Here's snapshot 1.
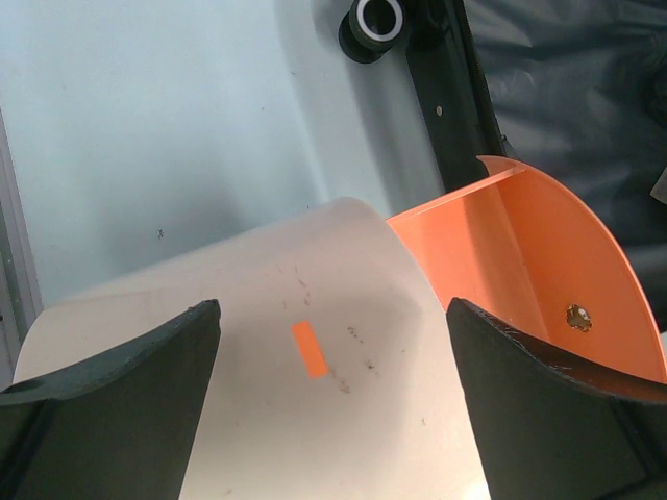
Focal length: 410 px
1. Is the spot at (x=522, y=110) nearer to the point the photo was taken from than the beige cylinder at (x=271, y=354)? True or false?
false
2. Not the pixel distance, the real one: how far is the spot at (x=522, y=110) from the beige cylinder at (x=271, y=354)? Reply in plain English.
The actual distance between the spot at (x=522, y=110) and the beige cylinder at (x=271, y=354) is close to 41.8 cm.
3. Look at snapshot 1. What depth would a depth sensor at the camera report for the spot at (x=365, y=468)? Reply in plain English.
Along the camera's viewing axis, the spot at (x=365, y=468) is 14.8 cm out.
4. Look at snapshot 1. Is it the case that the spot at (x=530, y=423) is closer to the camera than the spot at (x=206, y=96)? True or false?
true
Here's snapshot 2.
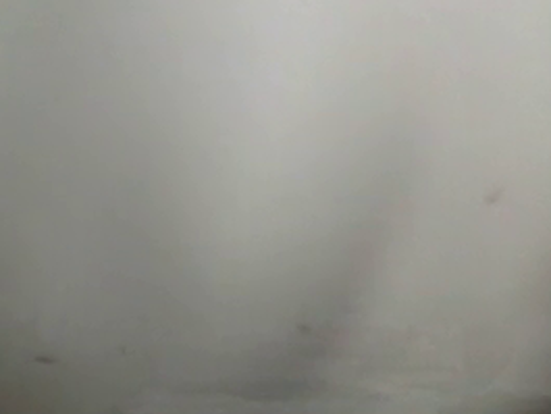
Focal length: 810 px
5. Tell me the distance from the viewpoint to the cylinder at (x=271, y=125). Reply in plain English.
The cylinder at (x=271, y=125) sits 6.7 cm from the camera.
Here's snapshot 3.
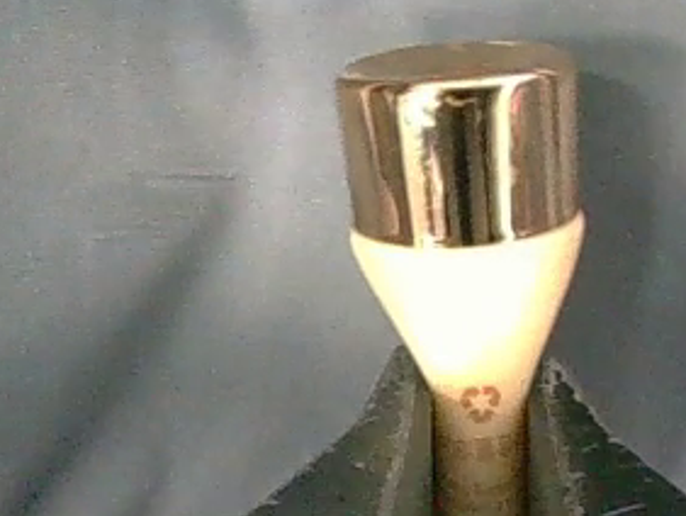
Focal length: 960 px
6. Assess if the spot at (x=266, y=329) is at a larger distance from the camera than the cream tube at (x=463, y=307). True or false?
true
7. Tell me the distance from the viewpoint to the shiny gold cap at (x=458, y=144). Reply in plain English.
From the lens, the shiny gold cap at (x=458, y=144) is about 11.1 cm away.
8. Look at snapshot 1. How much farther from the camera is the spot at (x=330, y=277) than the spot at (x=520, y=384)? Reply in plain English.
The depth of the spot at (x=330, y=277) exceeds that of the spot at (x=520, y=384) by 8.2 cm.
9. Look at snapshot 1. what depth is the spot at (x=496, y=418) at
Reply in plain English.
The estimated depth of the spot at (x=496, y=418) from the camera is 10.2 cm.
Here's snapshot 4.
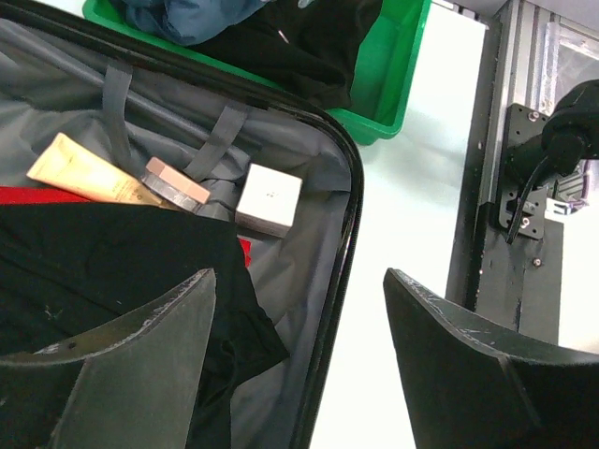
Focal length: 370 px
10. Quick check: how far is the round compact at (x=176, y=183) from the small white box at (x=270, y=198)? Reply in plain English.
Taking depth into account, the round compact at (x=176, y=183) and the small white box at (x=270, y=198) are 9.3 cm apart.
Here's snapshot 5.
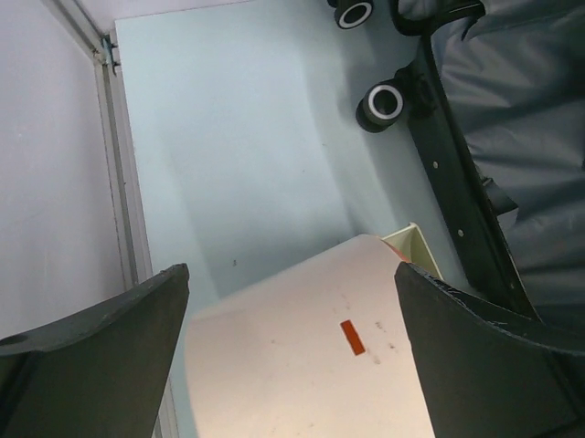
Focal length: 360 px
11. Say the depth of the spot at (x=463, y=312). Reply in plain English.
By my estimate, the spot at (x=463, y=312) is 8.8 cm from the camera.
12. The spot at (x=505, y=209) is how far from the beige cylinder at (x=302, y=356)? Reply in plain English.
The spot at (x=505, y=209) lies at a distance from the beige cylinder at (x=302, y=356) of about 37.9 cm.
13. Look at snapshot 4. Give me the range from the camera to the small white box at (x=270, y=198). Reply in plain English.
The depth of the small white box at (x=270, y=198) is 37.7 cm.
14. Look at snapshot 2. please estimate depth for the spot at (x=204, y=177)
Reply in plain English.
The spot at (x=204, y=177) appears at a camera distance of 7.0 cm.
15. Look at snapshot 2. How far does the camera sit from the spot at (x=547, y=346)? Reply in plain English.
The spot at (x=547, y=346) sits 8.5 cm from the camera.
